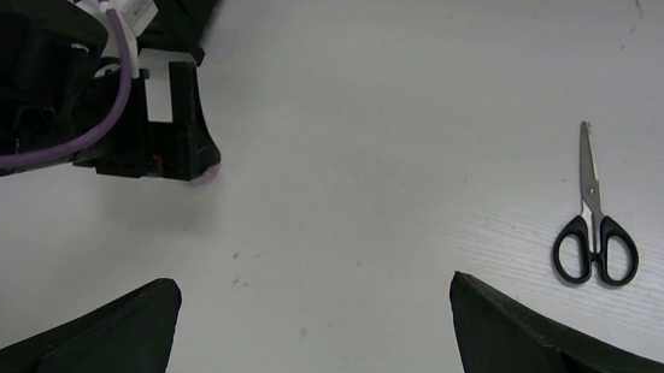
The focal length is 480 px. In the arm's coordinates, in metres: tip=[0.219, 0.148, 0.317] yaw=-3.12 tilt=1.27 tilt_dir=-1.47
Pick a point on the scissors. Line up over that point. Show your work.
Scissors: pixel (594, 234)
Spot straight below the gripper: (408, 370)
Offset right in the image ≈ 0.168 m
Offset up in the image ≈ 0.105 m
Image right, in the arm's axes = (cos(yaw), sin(yaw)) = (cos(-3.12), sin(-3.12)) = (-1.000, -0.022)
Image up, in the arm's axes = (-sin(yaw), cos(yaw)) = (0.022, -1.000)
Move = offset right × image right + offset up × image up = 0.168 × (-1.000, -0.022) + 0.105 × (0.022, -1.000) = (-0.166, -0.109) m
Goal = tip + move = (0.219, 0.148) + (-0.166, -0.109) = (0.053, 0.039) m
Length of the move = √((-0.166)² + (-0.109)²) = 0.199 m
Lined up before the move (within 0.02 m)? 0.199 ≥ 0.02, so no
